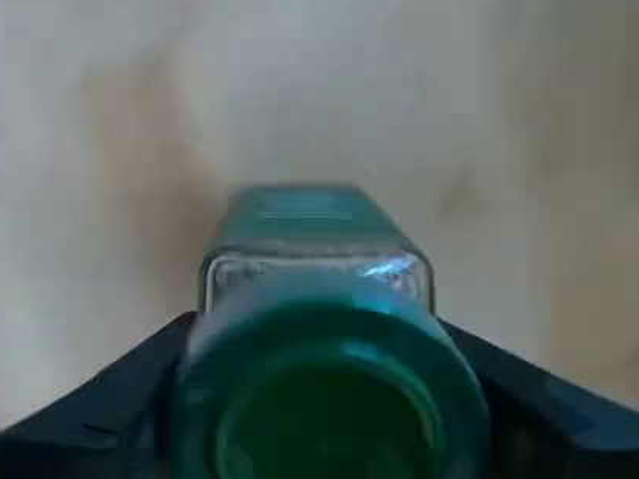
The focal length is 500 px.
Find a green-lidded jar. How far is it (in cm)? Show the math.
Location: (331, 408)
Opposite edges: (186, 354), (459, 354)
Apparent size = 459 - 186 = 273 px
Physical size ~ 3.6 cm
Depth = focal length * physical size / apparent size = 500 * 3.6 / 273 = 6.6 cm
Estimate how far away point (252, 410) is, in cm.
6.5
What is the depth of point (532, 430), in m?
0.06
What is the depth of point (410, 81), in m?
0.15
